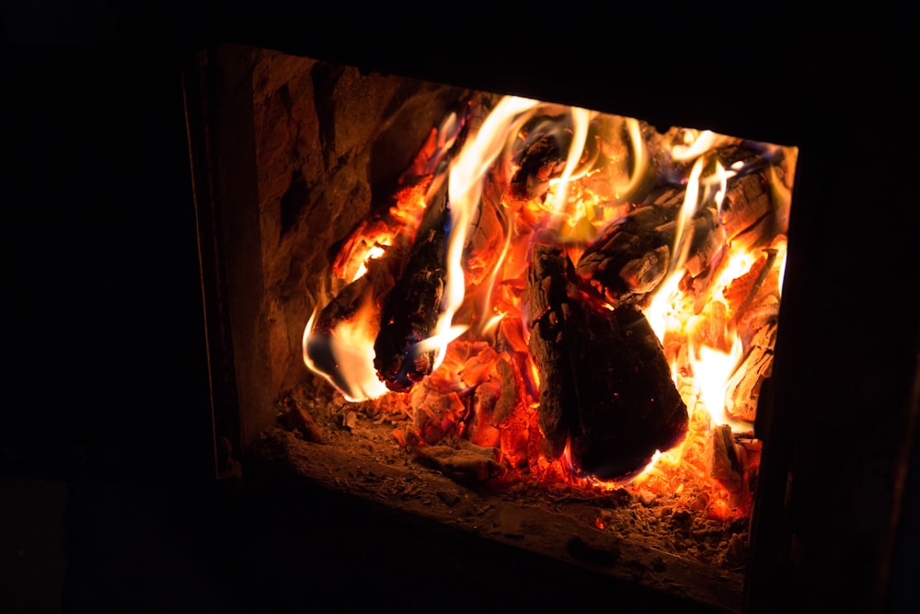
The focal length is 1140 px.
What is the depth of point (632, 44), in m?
0.632
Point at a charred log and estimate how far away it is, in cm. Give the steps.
Location: (599, 376)
Edges: (536, 248), (643, 467)
Apparent span = √((643 - 536)² + (467 - 248)²) = 244 px
True span ≈ 17.0 cm
Depth = focal length · true span / apparent span = 1140 · 17.0 / 244 = 79.4 cm
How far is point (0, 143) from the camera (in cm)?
75.5
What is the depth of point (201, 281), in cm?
76.6
